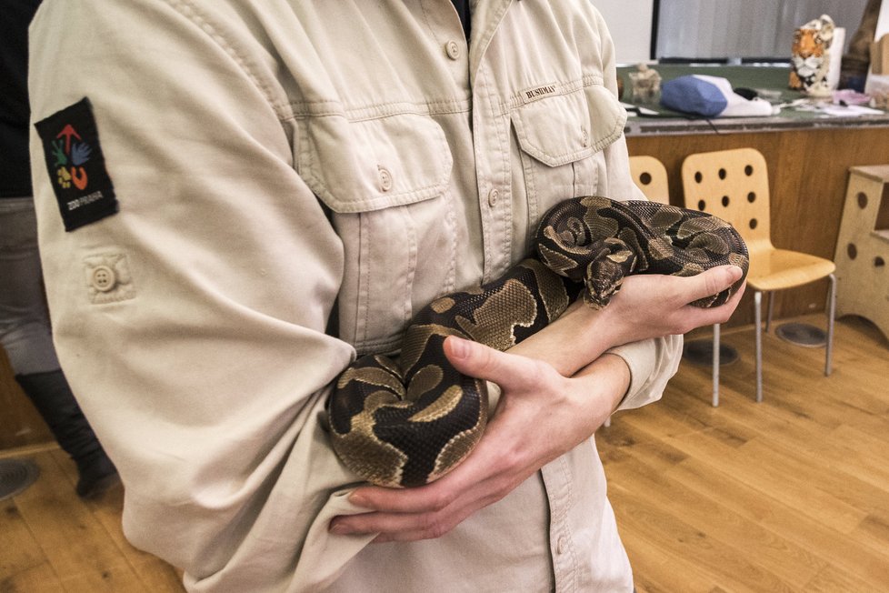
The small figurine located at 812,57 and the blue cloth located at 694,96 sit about 0.71 m from each other.
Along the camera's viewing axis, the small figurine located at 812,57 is 2.75 m out.
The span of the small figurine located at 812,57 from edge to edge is 0.15 m.
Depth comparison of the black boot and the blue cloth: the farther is the blue cloth.
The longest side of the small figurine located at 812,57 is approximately 0.23 m.
